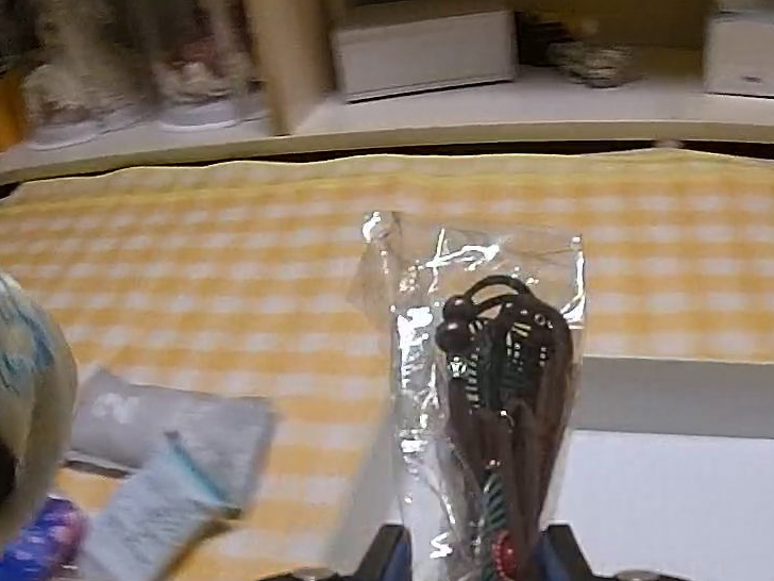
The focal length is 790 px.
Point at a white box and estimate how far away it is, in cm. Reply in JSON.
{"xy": [413, 47], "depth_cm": 72.5}
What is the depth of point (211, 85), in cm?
74.5
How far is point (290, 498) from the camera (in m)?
0.417
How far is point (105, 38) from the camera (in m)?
0.775
